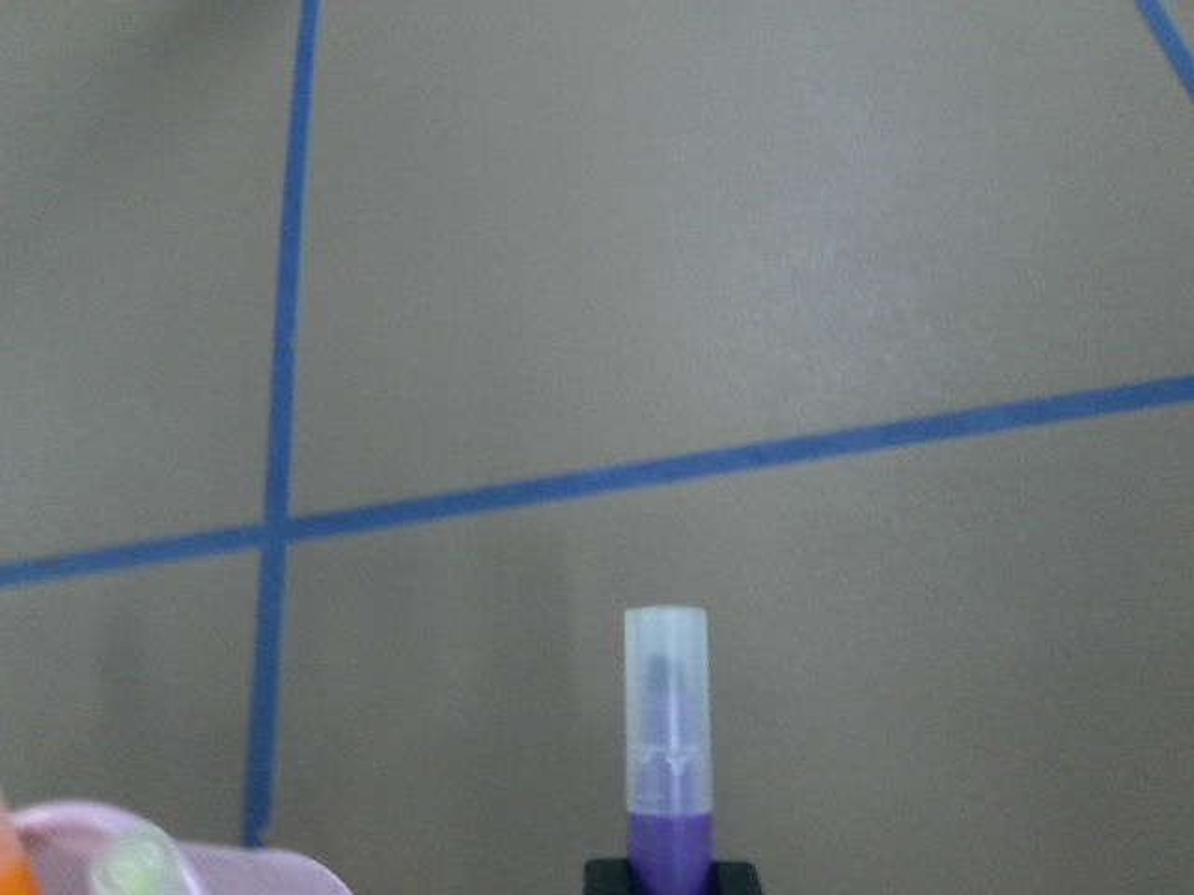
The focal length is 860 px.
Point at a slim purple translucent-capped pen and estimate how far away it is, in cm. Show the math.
Position in the image: (668, 759)
Edge pixels: (628, 751), (710, 750)
Size in pixels = sqrt((710 - 628)^2 + (751 - 750)^2) = 82 px
Real size ≈ 1.5 cm
Distance = focal length * real size / size in pixels = 860 * 1.5 / 82 = 15.7 cm
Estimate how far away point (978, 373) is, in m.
0.317
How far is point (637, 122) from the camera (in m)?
0.399
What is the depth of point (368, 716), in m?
0.292
